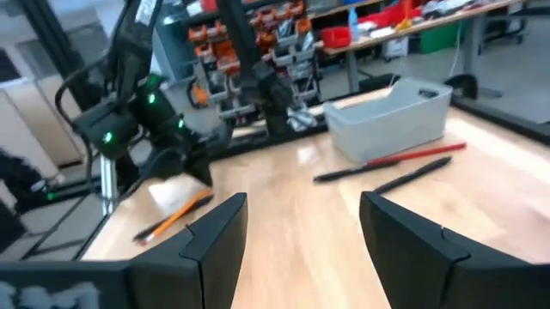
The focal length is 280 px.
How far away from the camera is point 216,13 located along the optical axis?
6.556 feet

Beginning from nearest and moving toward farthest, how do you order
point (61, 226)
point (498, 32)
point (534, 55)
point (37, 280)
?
point (37, 280), point (61, 226), point (534, 55), point (498, 32)

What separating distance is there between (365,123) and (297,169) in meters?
0.148

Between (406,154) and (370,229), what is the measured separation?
1.339 ft

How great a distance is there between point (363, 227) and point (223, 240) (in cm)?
5.3

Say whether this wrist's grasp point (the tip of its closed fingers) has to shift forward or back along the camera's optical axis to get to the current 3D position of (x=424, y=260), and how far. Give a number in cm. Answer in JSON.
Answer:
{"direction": "back", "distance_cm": 4.3}

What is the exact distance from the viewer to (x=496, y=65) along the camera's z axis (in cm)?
305.0

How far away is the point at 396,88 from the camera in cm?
57.0

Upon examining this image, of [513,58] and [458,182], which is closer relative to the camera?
[458,182]

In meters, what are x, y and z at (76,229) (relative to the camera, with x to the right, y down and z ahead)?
(-1.600, 0.589, 2.205)

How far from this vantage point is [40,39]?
1.627ft

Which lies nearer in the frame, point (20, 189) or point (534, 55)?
point (20, 189)

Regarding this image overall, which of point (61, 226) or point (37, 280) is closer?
point (37, 280)

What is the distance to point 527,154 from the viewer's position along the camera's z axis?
0.394m

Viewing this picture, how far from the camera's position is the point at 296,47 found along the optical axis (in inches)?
81.46

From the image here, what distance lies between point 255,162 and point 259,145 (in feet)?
0.198

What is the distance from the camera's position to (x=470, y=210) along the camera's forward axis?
12.93 inches

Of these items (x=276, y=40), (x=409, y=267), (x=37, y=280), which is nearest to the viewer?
(x=37, y=280)

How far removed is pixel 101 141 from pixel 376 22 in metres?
2.421

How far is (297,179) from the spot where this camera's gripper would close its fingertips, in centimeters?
37.7

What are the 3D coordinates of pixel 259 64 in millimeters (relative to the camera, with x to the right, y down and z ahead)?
(-34, -183, 554)

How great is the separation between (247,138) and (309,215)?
12.10 inches

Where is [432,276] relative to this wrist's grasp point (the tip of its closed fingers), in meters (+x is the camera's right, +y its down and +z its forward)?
(0.025, 0.009, -0.046)

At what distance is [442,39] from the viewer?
3.805 m

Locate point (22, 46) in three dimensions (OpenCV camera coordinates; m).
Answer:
(-3.260, -1.409, 3.540)

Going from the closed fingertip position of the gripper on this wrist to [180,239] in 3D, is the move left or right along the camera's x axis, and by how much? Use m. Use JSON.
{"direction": "left", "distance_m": 0.033}

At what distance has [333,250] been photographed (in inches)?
12.91
